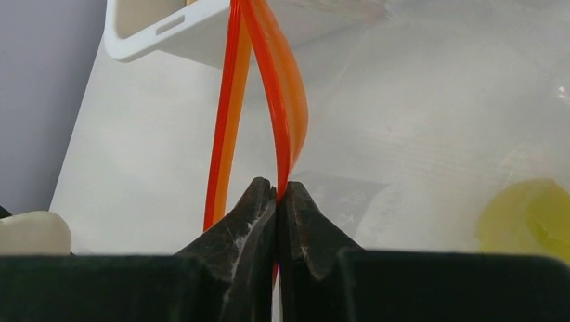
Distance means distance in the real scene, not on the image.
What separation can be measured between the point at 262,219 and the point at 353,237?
278mm

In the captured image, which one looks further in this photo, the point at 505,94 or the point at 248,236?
the point at 505,94

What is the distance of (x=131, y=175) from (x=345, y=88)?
0.357 meters

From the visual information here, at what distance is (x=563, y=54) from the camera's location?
28.9cm

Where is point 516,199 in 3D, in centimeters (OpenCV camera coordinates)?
(16.9, 2.8, 29.3)

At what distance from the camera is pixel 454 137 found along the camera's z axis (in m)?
0.327

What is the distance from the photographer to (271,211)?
0.369ft

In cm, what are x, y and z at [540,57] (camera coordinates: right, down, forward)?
(19.4, -7.8, 29.7)

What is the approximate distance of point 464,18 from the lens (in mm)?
334

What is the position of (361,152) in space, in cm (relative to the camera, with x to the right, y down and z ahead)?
(7.1, -0.8, 37.5)

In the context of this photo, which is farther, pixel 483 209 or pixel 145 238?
pixel 145 238

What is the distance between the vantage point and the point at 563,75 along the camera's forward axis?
0.941ft

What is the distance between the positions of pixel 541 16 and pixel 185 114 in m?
0.410

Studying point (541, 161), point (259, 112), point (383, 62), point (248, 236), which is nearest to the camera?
point (248, 236)

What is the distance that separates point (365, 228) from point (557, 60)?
201mm

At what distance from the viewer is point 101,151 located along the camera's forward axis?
647mm

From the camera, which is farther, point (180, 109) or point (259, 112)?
point (180, 109)

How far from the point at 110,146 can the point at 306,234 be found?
0.615 meters

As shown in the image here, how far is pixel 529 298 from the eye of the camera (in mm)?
32

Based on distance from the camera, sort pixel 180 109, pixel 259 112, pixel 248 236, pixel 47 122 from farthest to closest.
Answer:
pixel 47 122
pixel 180 109
pixel 259 112
pixel 248 236

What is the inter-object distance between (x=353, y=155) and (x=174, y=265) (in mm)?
349

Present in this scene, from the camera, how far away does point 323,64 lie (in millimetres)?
412

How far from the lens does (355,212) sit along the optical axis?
0.370 meters
